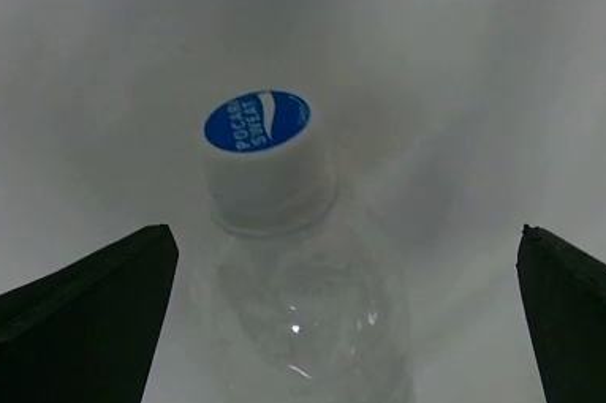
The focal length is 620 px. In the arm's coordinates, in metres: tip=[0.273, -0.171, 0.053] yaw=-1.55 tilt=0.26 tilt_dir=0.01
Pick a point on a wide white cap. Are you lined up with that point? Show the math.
Wide white cap: pixel (269, 168)
Going straight down, the gripper lands at: (344, 136)
Error right in the picture ≈ -0.020 m
Error up in the picture ≈ 0.000 m
Picture right, in the arm's axes = (cos(yaw), sin(yaw)) = (cos(-1.55), sin(-1.55)) = (0.021, -1.000)
Picture up, in the arm's axes = (-sin(yaw), cos(yaw)) = (1.000, 0.021)
Move = error right × picture right + error up × picture up = -0.020 × (0.021, -1.000) + 0.000 × (1.000, 0.021) = (0.000, 0.020) m
Target = tip + move = (0.273, -0.171) + (0.000, 0.020) = (0.273, -0.151) m
Length of the move = √(0.000² + 0.020²) = 0.02000 m
Lined up (within 0.02 m)? 0.02000 ≥ 0.02, so no
